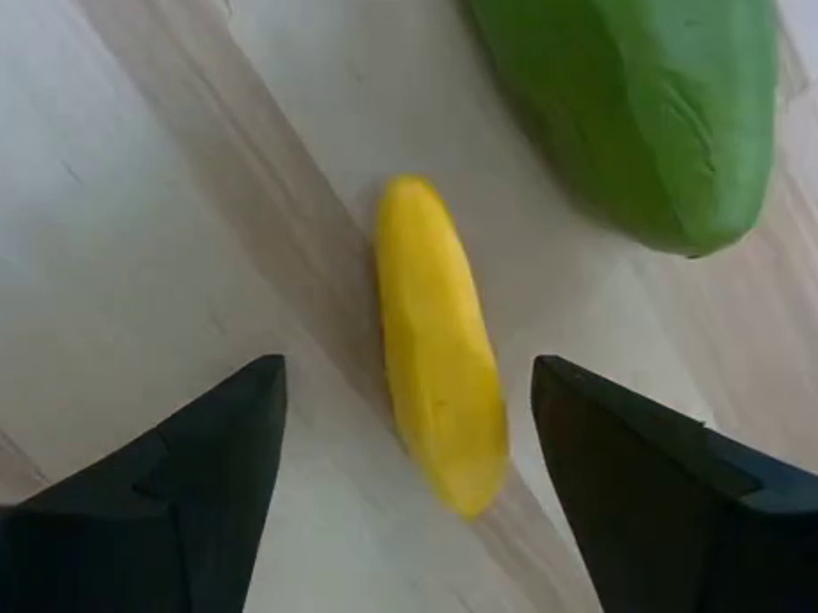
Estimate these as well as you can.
Input: If you slide a sheet of paper down over the printed photo from its top edge, which of the green cucumber at [629, 95] or the small yellow pepper at [437, 343] gets hidden first?
Output: the green cucumber
Input: Spin the picture half a turn in its own plane. Which side of the small yellow pepper at [437, 343] is the green cucumber at [629, 95] on then, left or right?
Output: left
Input: If the picture were mirrored horizontally, on which side of the small yellow pepper at [437, 343] would the green cucumber at [629, 95] show up, right or left?
Output: left
